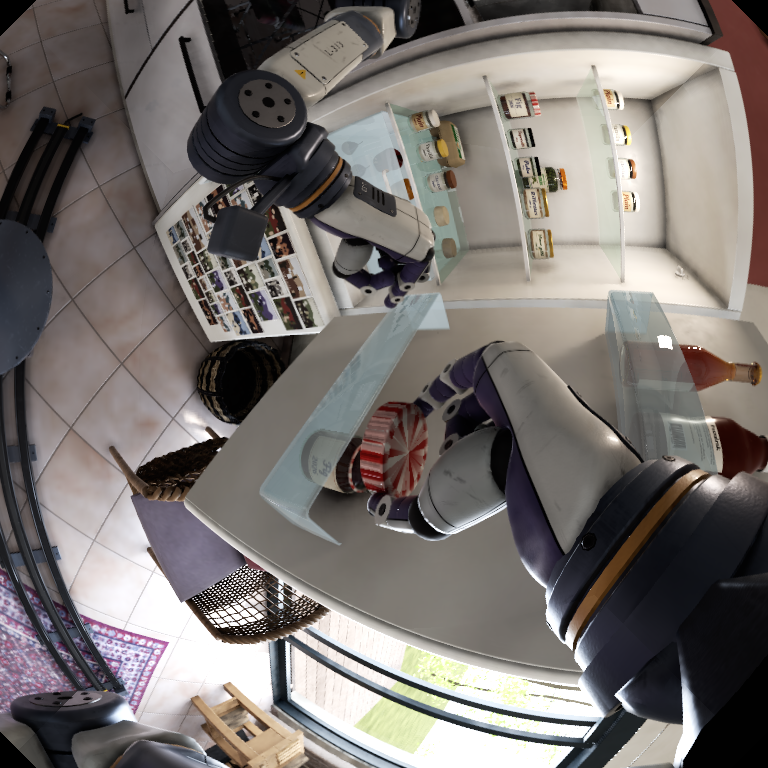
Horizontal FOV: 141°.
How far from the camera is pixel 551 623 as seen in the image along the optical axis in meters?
0.05

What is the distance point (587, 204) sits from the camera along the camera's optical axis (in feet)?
2.42

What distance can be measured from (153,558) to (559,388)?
1506 millimetres

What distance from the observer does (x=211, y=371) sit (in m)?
1.11

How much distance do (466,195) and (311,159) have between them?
3.147 ft

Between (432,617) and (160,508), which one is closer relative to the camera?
(432,617)

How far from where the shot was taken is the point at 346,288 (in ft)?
2.68

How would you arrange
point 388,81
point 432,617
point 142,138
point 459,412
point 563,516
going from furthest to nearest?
point 142,138
point 388,81
point 432,617
point 459,412
point 563,516

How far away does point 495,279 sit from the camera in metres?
0.74

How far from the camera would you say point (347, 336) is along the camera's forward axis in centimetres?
69.4

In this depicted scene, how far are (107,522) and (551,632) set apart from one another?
4.825ft

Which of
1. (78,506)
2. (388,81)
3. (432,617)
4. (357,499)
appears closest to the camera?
(432,617)

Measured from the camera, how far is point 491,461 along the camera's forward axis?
0.304ft

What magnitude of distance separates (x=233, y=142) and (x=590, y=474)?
228 millimetres

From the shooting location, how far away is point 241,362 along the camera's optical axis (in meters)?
1.44

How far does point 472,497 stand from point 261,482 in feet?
1.38

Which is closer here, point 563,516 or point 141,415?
point 563,516

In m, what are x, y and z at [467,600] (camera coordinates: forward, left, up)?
(0.236, -0.078, -0.202)

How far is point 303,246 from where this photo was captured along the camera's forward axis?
0.72 metres

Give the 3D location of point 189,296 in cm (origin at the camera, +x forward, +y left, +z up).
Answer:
(109.2, 81.1, 36.5)

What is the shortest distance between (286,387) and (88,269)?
1022 mm

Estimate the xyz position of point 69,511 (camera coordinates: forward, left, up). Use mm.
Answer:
(686, 1210, -491)

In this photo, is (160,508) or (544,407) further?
(160,508)
